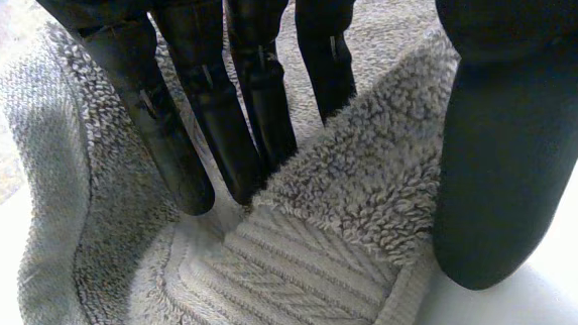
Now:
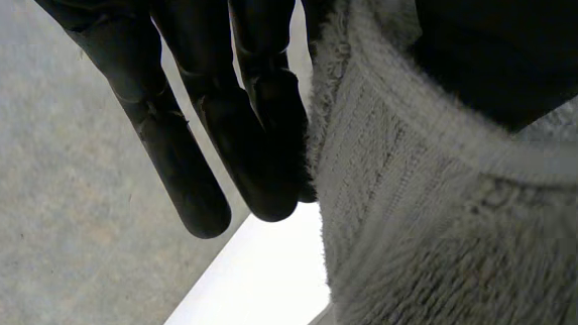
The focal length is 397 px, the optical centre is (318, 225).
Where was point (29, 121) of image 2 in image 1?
out of view
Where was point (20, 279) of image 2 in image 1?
out of view
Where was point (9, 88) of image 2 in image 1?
out of view
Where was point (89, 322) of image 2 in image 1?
out of view
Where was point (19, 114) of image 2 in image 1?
out of view
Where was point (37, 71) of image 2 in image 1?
out of view
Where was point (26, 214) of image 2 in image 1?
out of view
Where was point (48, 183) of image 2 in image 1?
out of view
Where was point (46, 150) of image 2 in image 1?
out of view
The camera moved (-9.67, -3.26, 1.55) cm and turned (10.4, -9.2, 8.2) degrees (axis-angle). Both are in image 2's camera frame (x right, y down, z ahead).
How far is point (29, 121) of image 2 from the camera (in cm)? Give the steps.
Match in image 1: out of view, so can't triangulate
Estimated depth ≈ 50.0 cm
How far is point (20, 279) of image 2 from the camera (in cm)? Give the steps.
Match in image 1: out of view, so can't triangulate
Estimated depth ≈ 50.8 cm
